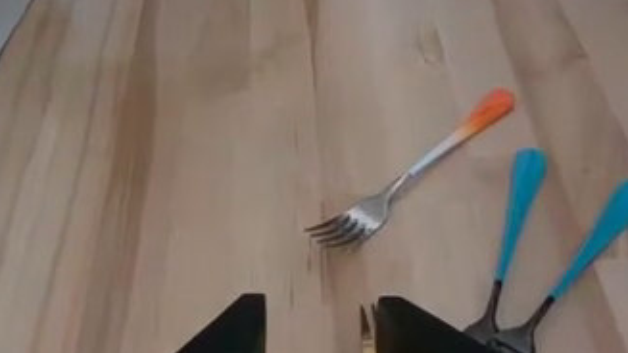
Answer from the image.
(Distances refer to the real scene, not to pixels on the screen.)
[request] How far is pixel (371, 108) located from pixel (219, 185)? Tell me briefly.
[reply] About 114 millimeters, straight-line.
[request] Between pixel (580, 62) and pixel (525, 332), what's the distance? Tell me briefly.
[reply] They're about 213 millimeters apart.
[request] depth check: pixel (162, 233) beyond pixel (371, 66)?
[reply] No
